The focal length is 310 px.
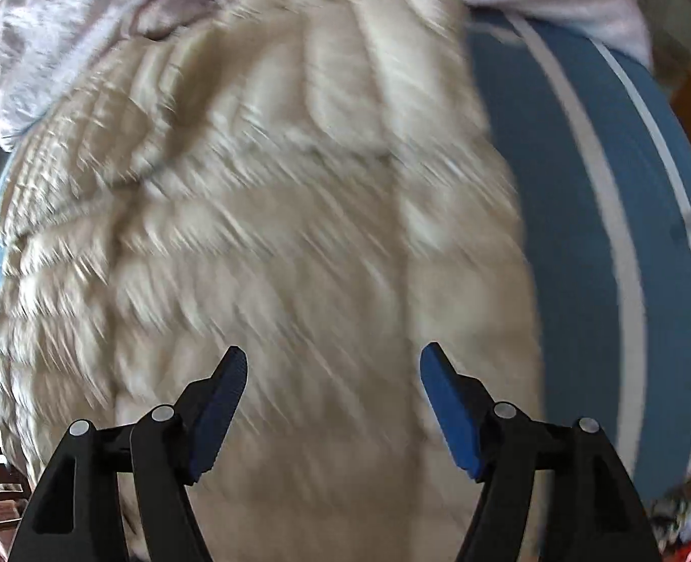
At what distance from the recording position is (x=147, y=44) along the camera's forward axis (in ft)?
0.81

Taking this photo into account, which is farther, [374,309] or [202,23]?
[202,23]

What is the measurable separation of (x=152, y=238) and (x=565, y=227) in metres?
0.29

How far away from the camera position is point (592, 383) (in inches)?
6.23

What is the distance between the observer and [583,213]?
0.18 metres

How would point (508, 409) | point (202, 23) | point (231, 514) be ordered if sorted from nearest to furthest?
1. point (508, 409)
2. point (231, 514)
3. point (202, 23)

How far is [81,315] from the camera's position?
0.596ft

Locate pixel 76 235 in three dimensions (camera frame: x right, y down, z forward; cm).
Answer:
(-23.7, -3.8, 19.8)

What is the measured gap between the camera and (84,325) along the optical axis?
18.0cm

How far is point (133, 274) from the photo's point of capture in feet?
0.61

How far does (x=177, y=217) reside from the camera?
0.19 m

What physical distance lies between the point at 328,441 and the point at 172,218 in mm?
176

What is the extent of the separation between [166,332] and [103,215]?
0.409 ft

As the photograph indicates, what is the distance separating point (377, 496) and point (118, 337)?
0.654ft

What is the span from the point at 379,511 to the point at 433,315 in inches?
4.61

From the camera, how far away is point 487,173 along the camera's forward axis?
0.17m

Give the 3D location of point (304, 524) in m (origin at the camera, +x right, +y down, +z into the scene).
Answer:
(-0.023, 0.146, 0.144)

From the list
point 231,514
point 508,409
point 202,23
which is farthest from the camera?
point 202,23

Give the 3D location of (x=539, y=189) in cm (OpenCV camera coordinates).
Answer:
(14.2, -6.5, 18.9)

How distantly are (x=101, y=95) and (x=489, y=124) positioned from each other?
390mm

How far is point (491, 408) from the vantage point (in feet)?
0.25

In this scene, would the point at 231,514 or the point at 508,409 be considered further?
the point at 231,514

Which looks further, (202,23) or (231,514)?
(202,23)
